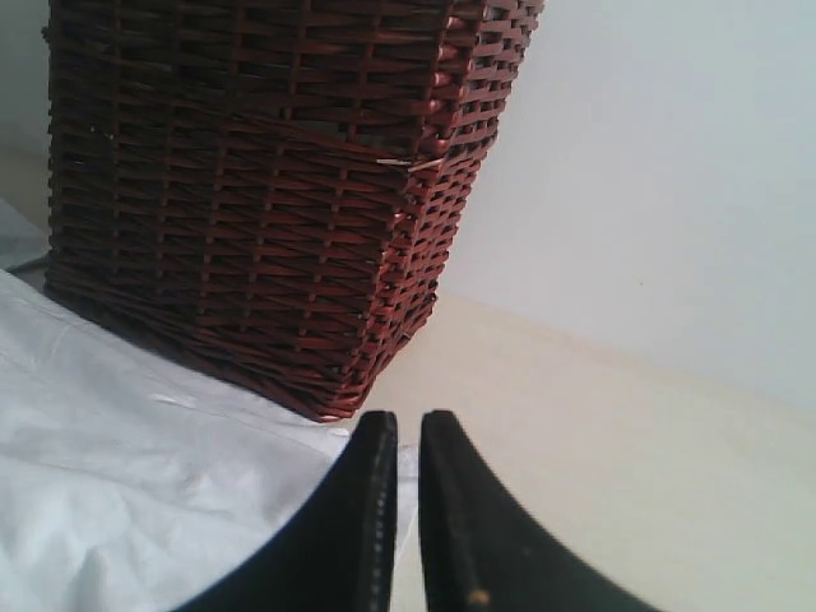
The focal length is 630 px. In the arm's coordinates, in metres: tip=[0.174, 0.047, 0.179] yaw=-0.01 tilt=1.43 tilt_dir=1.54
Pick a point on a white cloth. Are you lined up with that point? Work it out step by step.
White cloth: at (148, 472)
Spot straight below the gripper: below the image
Offset right in the image: about -0.105 m
Offset up in the image: about 0.183 m
Image right, in the arm's axes = (cos(yaw), sin(yaw)) = (cos(-0.01), sin(-0.01)) = (1.000, -0.010)
Image up, in the arm's axes = (-sin(yaw), cos(yaw)) = (0.010, 1.000)
Move = offset right * image right + offset up * image up = -0.105 * (1.000, -0.010) + 0.183 * (0.010, 1.000) = (-0.103, 0.184) m
Target = tip + move = (0.174, 0.047) + (-0.103, 0.184) = (0.071, 0.231) m
Length of the move = sqrt((-0.103)^2 + 0.184^2) = 0.211 m
Lined up (within 0.02 m)? 0.211 >= 0.02, so no
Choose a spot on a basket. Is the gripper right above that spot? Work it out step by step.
Basket: at (264, 160)
Spot straight below the gripper: below the image
Offset right in the image: about -0.077 m
Offset up in the image: about 0.293 m
Image right, in the arm's axes = (cos(yaw), sin(yaw)) = (cos(-0.01), sin(-0.01)) = (1.000, -0.010)
Image up, in the arm's axes = (-sin(yaw), cos(yaw)) = (0.010, 1.000)
Move = offset right * image right + offset up * image up = -0.077 * (1.000, -0.010) + 0.293 * (0.010, 1.000) = (-0.074, 0.294) m
Target = tip + move = (0.174, 0.047) + (-0.074, 0.294) = (0.100, 0.341) m
Length of the move = sqrt((-0.074)^2 + 0.294^2) = 0.303 m
Lined up (within 0.02 m)? 0.303 >= 0.02, so no
